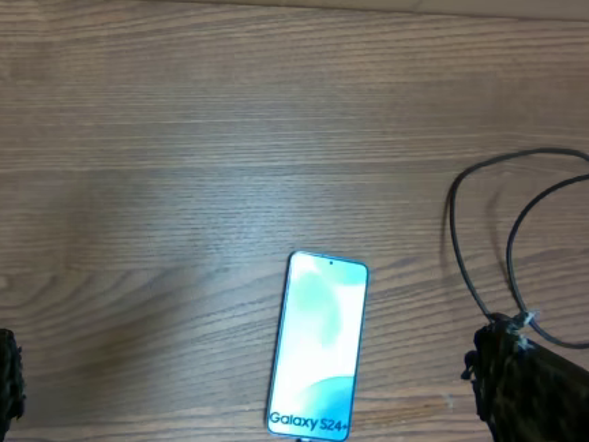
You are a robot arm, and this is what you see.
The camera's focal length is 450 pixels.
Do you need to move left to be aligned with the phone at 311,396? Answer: no
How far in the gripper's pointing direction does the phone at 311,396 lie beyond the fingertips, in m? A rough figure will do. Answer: approximately 0.20 meters
